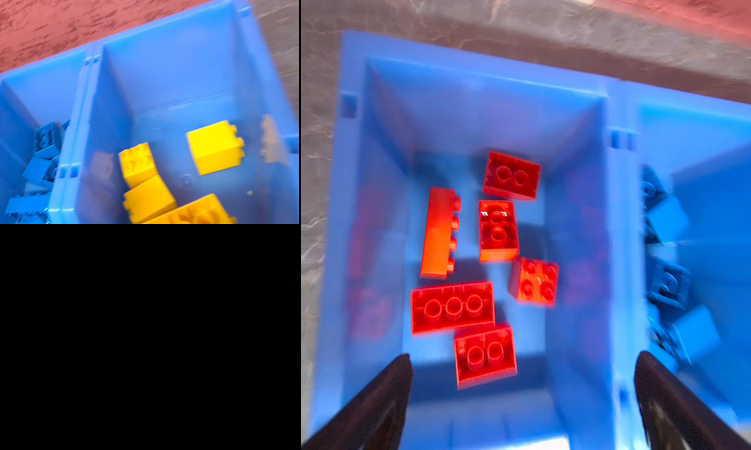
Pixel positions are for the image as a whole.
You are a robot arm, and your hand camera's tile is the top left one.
distance camera the surface at [229, 180]
1: 28.8 cm
2: 53.9 cm

1

What is the depth value of the surface at [75, 182]?
1: 127.8 cm
2: 19.1 cm
3: 67.8 cm
4: 36.0 cm

2

Okay, the surface at [257, 53] versus the surface at [91, 82]: which one's closer to the camera?
1: the surface at [91, 82]
2: the surface at [257, 53]

2

